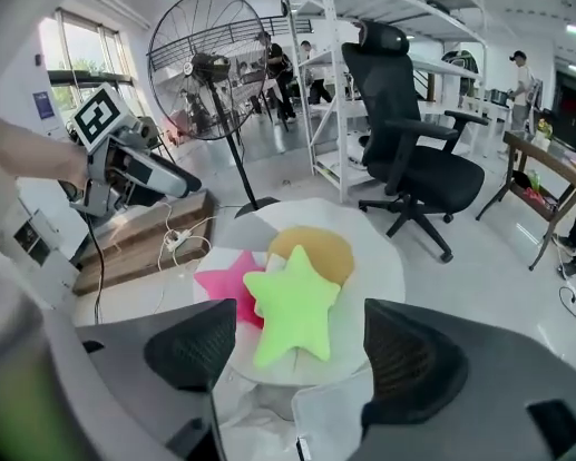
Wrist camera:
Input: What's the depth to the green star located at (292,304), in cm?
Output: 45.1
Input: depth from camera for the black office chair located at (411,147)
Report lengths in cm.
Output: 44.3
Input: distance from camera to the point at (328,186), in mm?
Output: 1436
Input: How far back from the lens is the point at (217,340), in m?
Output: 0.080
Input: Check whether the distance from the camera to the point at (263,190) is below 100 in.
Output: Yes.
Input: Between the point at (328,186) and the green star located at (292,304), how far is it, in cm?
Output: 120.1
